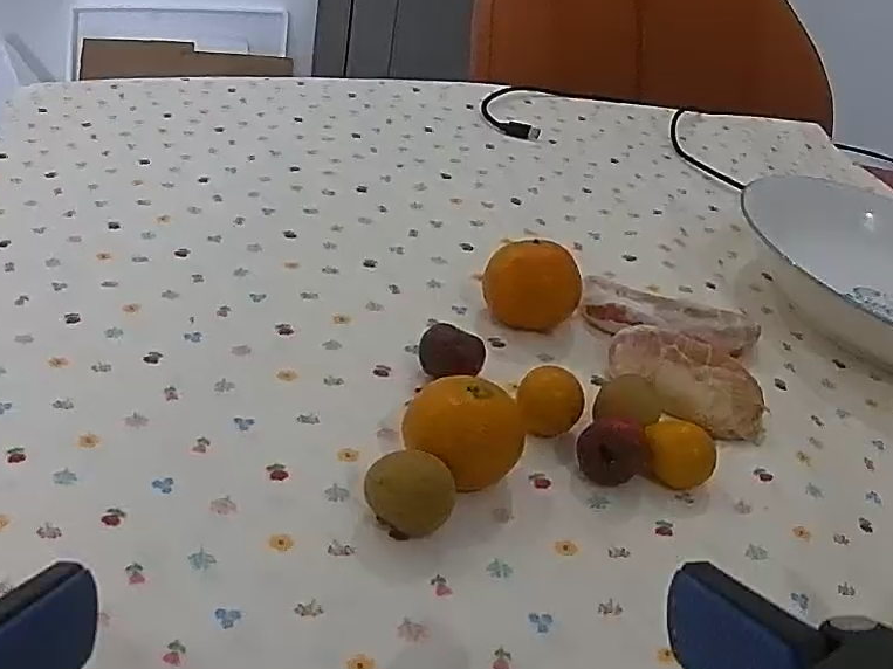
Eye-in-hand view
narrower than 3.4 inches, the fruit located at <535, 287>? yes
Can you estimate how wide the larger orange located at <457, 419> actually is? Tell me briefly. That'd be about 1.5 inches.
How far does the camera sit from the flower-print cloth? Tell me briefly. The camera is 13.2 inches from the flower-print cloth.
